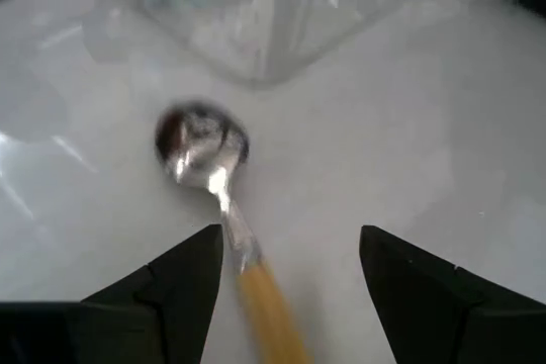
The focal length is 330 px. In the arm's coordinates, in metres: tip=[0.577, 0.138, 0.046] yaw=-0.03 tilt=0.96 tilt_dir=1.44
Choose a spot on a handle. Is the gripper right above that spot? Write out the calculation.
Handle: pixel (265, 304)
Where the gripper would land: (273, 274)
Gap right in the image ≈ -0.004 m
Gap up in the image ≈ -0.013 m
Image right, in the arm's axes = (cos(yaw), sin(yaw)) = (cos(-0.03), sin(-0.03)) = (1.000, -0.030)
Image up, in the arm's axes = (-sin(yaw), cos(yaw)) = (0.030, 1.000)
Move = gap right × image right + gap up × image up = -0.004 × (1.000, -0.030) + (-0.013) × (0.030, 1.000) = (-0.004, -0.013) m
Target = tip + move = (0.577, 0.138) + (-0.004, -0.013) = (0.573, 0.125) m
Distance to move = √((-0.004)² + (-0.013)²) = 0.014 m
Lined up (within 0.02 m)? 0.014 < 0.02, so yes
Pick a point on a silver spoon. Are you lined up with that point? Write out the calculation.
Silver spoon: pixel (200, 137)
Where the gripper would land: (273, 274)
Gap right in the image ≈ -0.037 m
Gap up in the image ≈ 0.062 m
Image right, in the arm's axes = (cos(yaw), sin(yaw)) = (cos(-0.03), sin(-0.03)) = (1.000, -0.030)
Image up, in the arm's axes = (-sin(yaw), cos(yaw)) = (0.030, 1.000)
Move = gap right × image right + gap up × image up = -0.037 × (1.000, -0.030) + 0.062 × (0.030, 1.000) = (-0.035, 0.063) m
Target = tip + move = (0.577, 0.138) + (-0.035, 0.063) = (0.542, 0.201) m
Distance to move = √((-0.035)² + 0.063²) = 0.072 m
Lined up (within 0.02 m)? 0.072 ≥ 0.02, so no
